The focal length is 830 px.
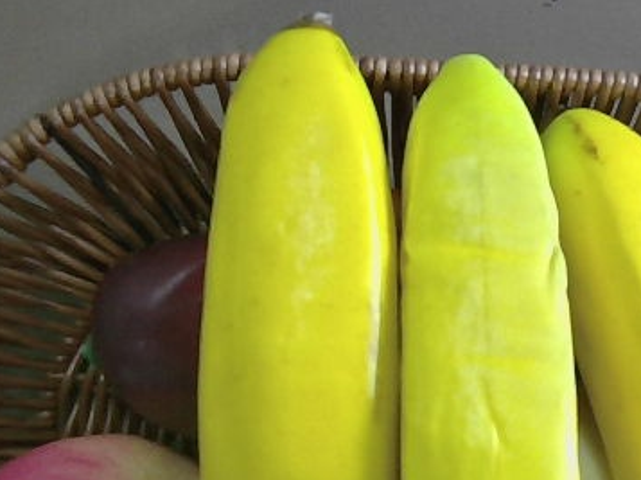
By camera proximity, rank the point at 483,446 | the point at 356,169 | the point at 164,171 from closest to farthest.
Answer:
1. the point at 483,446
2. the point at 356,169
3. the point at 164,171

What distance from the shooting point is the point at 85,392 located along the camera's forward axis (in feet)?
0.841

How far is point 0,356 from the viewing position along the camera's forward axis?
9.71 inches

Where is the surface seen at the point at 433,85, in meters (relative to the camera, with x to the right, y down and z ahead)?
(0.024, -0.033, 0.178)

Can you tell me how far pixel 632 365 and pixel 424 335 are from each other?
0.148 feet

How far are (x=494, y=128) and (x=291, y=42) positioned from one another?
0.160 feet

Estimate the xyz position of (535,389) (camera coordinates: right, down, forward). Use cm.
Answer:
(3.7, 2.6, 13.9)

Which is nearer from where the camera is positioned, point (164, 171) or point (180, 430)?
point (180, 430)

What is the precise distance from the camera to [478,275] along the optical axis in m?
0.145

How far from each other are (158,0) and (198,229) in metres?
0.072

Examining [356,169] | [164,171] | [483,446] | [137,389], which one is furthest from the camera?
[164,171]

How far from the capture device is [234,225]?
0.163 meters

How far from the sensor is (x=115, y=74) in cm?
26.6

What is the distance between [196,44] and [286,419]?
0.149m

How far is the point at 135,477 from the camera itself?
201 millimetres

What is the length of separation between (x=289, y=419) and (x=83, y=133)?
114 mm

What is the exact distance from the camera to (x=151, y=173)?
237 mm

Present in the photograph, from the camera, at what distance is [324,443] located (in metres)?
0.150

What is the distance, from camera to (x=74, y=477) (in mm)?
197

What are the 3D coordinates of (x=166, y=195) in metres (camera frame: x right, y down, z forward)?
(-0.043, -0.013, 0.244)

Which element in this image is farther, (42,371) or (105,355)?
(42,371)

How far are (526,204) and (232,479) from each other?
7.5 cm

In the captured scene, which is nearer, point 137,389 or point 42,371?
point 137,389
